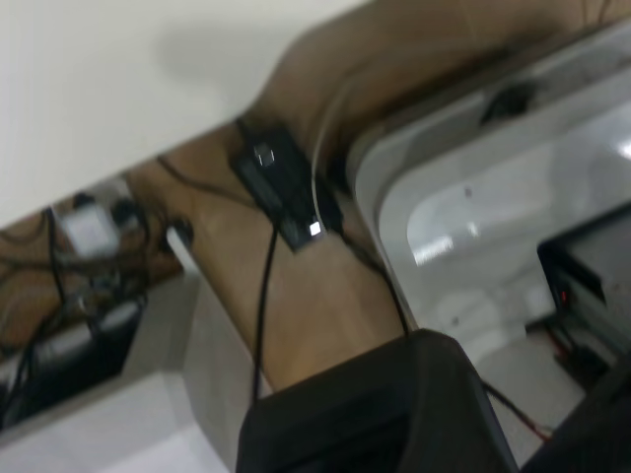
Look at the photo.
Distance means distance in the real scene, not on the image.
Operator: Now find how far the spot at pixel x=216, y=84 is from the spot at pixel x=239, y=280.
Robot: 28.2 centimetres
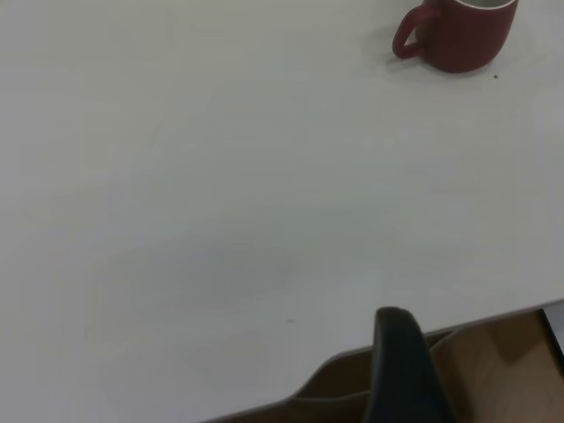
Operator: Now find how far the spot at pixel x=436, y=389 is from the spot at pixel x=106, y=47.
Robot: 57.8 centimetres
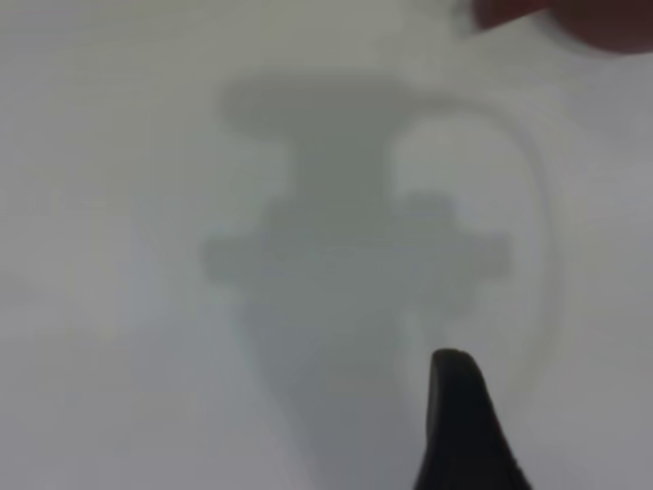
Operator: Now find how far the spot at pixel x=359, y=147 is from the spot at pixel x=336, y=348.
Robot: 10.7 centimetres
